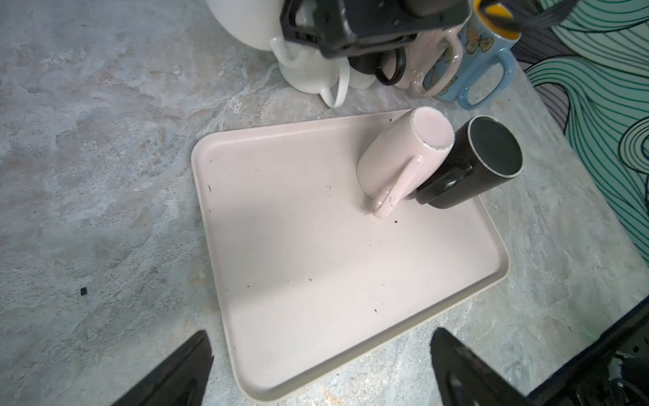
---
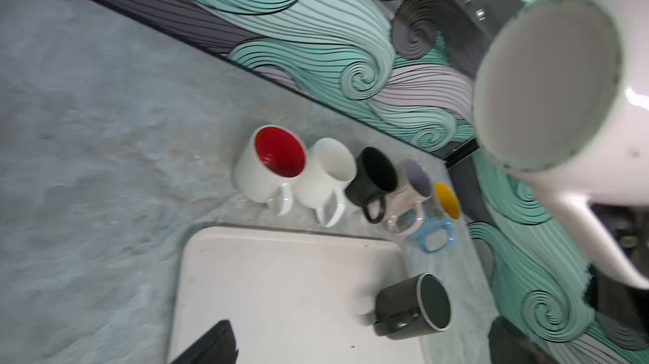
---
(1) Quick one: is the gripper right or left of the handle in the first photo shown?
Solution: Left.
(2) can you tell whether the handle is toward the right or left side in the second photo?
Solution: Right.
